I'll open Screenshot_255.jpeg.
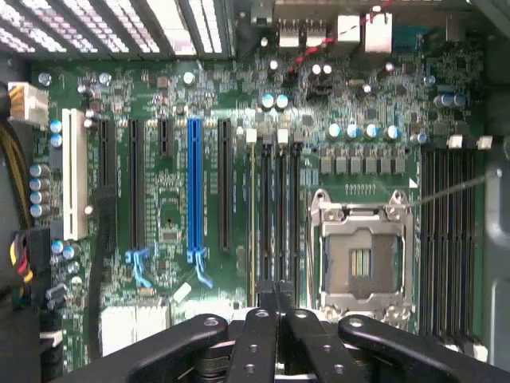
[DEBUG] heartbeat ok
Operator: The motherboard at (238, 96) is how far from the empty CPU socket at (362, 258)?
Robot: Somewhere around 146 millimetres.
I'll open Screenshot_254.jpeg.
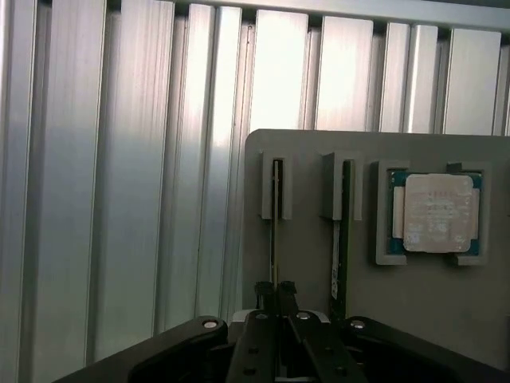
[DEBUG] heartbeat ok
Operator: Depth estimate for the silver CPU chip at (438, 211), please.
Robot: Roughly 168 millimetres.
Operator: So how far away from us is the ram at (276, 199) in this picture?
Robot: 158 millimetres or so.
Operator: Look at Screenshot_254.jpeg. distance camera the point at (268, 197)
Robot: Roughly 159 millimetres from the viewpoint.
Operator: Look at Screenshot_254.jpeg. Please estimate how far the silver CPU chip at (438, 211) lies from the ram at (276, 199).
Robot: My estimate is 89 millimetres.
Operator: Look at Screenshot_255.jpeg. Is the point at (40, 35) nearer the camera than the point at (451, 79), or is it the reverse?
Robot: The closer one is the point at (40, 35).
